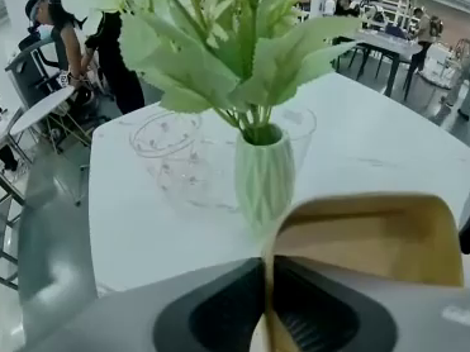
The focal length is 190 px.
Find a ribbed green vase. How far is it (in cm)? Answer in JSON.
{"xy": [262, 181], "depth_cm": 13.9}
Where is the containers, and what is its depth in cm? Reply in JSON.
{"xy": [383, 233], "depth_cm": 14.2}
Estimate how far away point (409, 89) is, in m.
2.44
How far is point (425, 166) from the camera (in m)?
0.28
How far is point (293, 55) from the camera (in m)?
0.08
